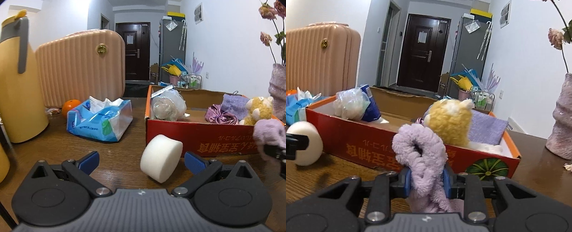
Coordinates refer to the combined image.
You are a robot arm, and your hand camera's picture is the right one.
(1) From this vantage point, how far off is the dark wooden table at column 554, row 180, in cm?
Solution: about 27.0 cm
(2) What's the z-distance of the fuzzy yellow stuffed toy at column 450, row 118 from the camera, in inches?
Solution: about 7.5 in
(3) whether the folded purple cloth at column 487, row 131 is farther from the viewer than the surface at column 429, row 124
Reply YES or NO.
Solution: YES
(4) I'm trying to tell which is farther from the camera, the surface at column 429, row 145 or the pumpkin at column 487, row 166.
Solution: the pumpkin at column 487, row 166
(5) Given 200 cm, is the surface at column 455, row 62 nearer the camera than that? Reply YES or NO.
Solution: NO
